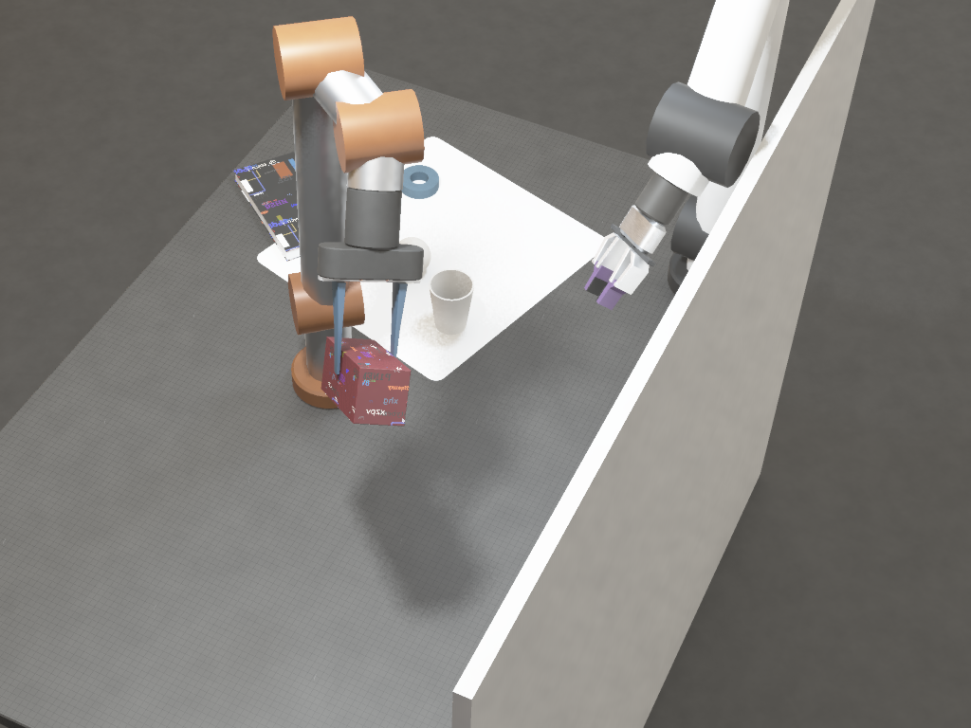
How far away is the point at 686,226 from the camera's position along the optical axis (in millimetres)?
2618

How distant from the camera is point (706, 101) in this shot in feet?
6.912

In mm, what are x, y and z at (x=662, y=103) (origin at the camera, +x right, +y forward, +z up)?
(227, 2111, 333)

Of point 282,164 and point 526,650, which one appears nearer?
point 526,650

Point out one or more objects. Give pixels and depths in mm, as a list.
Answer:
- box [366, 382]: 2007 mm

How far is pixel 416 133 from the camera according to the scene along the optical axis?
6.579 feet

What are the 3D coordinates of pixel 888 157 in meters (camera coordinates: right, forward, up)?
(0.999, 4.088, 0.512)

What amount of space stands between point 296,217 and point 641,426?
3.450 feet

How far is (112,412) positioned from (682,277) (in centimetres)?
93.1

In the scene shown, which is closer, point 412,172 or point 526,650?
point 526,650

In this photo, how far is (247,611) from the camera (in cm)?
226.4

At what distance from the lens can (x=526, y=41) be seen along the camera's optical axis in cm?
436.9

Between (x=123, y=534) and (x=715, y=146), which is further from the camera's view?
(x=123, y=534)

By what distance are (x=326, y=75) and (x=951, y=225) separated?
232.4 cm

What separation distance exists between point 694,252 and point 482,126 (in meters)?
0.553

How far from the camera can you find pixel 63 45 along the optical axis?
14.091 ft

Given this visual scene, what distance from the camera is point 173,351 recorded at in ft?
8.493

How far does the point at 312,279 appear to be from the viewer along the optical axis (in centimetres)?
233.7
